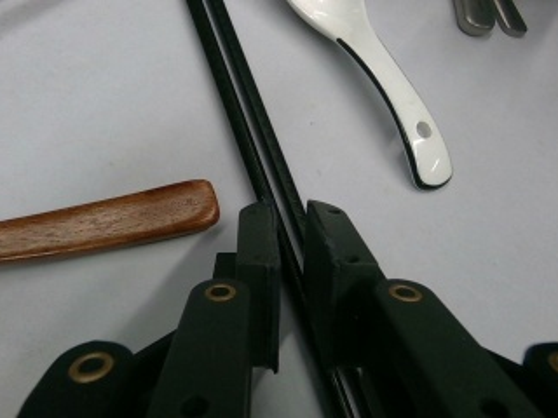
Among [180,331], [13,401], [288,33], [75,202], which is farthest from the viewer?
[288,33]

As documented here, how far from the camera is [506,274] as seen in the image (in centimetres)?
13.0

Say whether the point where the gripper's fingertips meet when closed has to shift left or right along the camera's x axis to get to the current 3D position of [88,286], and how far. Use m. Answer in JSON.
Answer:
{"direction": "left", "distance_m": 0.055}

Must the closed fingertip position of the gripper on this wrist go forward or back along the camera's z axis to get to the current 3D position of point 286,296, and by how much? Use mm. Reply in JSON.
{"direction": "back", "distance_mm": 19}

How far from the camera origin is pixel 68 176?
0.11 metres

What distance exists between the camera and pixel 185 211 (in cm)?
10.9

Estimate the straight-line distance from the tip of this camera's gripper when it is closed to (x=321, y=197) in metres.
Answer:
0.02

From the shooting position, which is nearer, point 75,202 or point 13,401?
point 13,401

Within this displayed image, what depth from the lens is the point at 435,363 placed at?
5.4cm

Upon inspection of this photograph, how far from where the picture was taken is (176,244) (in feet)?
0.36

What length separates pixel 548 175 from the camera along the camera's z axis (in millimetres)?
157

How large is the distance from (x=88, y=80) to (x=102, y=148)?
1.19 inches

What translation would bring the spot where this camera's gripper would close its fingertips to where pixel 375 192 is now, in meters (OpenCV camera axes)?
(0.030, -0.012, 0.021)

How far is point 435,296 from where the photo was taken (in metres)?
0.07

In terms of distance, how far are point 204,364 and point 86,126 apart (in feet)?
0.33

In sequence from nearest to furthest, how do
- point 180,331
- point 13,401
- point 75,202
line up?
point 180,331 < point 13,401 < point 75,202

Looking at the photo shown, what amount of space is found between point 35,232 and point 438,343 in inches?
3.87

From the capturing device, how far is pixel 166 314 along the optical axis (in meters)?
0.10

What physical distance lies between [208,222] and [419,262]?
2.73 inches

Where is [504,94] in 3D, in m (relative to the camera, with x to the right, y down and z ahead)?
(0.100, -0.051, 0.174)

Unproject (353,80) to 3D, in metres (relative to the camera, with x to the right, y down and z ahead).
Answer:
(0.030, -0.053, 0.157)

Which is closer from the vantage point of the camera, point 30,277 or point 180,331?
point 180,331

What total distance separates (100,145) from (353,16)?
0.11 m

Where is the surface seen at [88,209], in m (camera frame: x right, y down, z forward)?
(-0.054, 0.000, 0.103)

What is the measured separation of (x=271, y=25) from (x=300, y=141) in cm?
6.2

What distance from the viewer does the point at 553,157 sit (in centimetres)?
16.2
